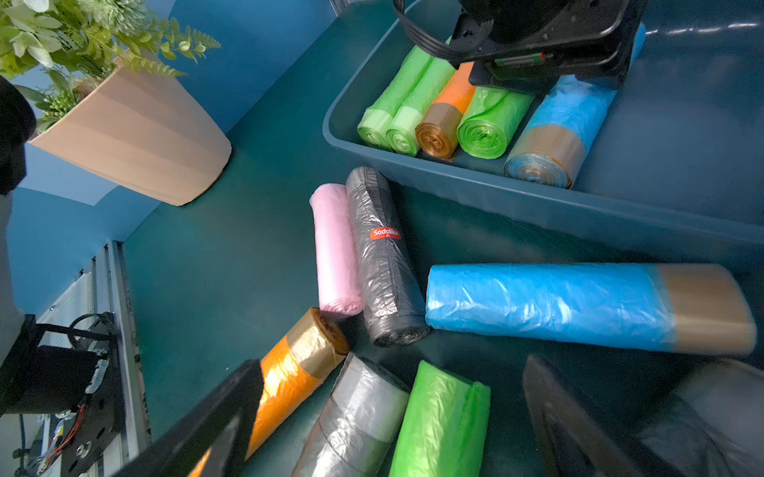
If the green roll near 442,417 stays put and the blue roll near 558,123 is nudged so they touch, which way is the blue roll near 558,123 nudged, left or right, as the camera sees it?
Left.
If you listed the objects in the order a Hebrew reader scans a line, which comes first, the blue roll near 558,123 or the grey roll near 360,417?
The blue roll.
